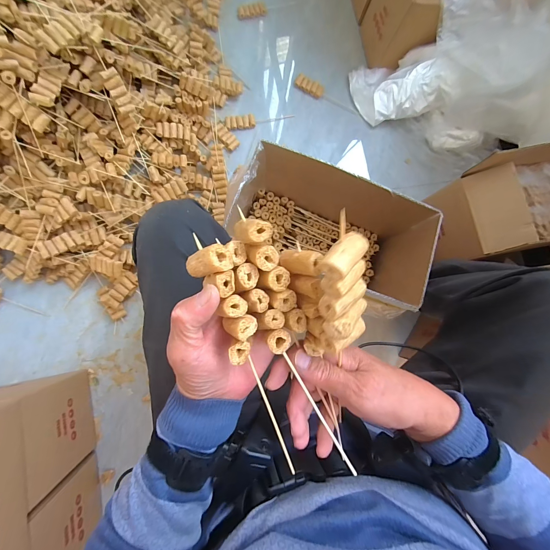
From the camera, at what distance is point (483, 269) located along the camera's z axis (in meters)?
0.549

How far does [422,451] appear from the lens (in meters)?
0.259

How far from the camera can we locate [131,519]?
0.238m

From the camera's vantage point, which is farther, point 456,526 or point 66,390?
point 66,390

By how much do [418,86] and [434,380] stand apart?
0.831m

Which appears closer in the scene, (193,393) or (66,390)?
(193,393)

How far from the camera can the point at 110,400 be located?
28.04 inches

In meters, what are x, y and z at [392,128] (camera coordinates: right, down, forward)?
(0.382, -0.482, 0.898)

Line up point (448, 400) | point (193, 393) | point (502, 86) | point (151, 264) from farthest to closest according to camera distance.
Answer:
point (502, 86) → point (151, 264) → point (448, 400) → point (193, 393)

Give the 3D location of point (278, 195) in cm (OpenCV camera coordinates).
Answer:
(0.9, -20.0, 68.8)

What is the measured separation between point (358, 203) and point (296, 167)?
0.548 feet

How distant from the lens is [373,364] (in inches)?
9.66

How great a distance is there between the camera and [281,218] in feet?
2.258

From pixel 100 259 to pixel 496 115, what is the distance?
1140 millimetres

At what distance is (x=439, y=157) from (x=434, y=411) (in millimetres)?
918

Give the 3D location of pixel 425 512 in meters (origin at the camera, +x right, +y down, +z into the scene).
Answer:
(0.131, 0.205, 0.249)

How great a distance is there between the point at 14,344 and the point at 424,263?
0.997 metres

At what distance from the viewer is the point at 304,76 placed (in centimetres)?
86.4

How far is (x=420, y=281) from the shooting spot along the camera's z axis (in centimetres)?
52.0

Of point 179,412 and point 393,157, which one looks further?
point 393,157

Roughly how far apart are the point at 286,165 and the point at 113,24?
54.2 cm

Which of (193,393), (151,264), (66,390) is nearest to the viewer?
(193,393)

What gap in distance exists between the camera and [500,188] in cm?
60.7
